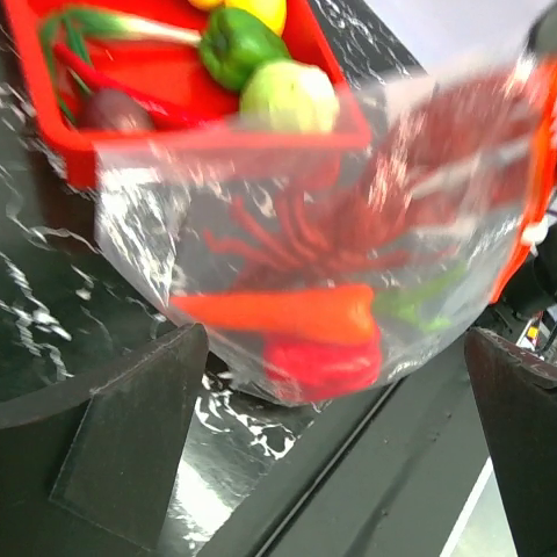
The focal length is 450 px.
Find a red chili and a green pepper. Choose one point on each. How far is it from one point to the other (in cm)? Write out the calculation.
Red chili: pixel (171, 116), depth ≈ 40.2 cm
Green pepper: pixel (238, 43), depth ≈ 43.9 cm
Gap across the image ≈ 10.0 cm
Depth gap = 43.9 − 40.2 = 3.7 cm
Total distance = √(gap across the image² + depth gap²) = √(10.0² + 3.7²) = 10.7 cm
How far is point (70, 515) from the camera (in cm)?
7.6
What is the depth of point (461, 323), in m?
0.282
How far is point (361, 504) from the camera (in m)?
0.375
